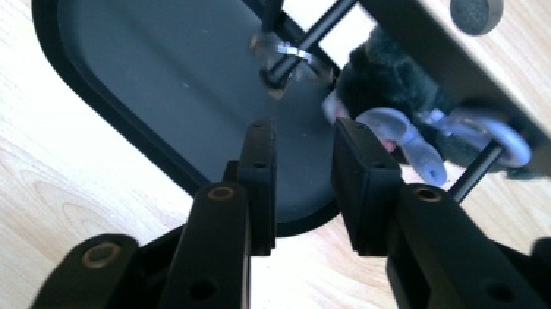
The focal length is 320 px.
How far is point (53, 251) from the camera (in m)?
0.279
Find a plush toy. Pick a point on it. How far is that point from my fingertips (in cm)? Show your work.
Where the fingertips would meet: at (304, 151), depth ≈ 11.2 cm
Plush toy: at (386, 94), depth ≈ 14.8 cm
Ahead = object depth - fingertip depth = 14.8 - 11.2 = 3.6 cm
Right of the fingertips ≈ 4.1 cm
Down from the fingertips ≈ -2.4 cm
Total distance = √(ahead² + right² + down²) = √(3.6² + 4.1² + (-2.4)²) = 6.0 cm
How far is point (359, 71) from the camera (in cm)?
15.3
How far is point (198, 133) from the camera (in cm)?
27.5
